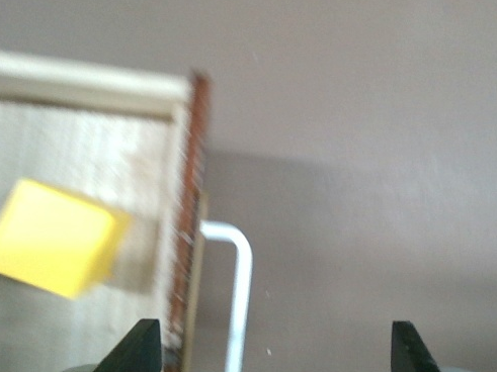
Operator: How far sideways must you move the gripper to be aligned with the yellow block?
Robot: 13.0 centimetres to the left
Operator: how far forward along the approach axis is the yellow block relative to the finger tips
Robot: 5.9 centimetres
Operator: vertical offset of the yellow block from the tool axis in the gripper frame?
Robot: 3.1 centimetres up
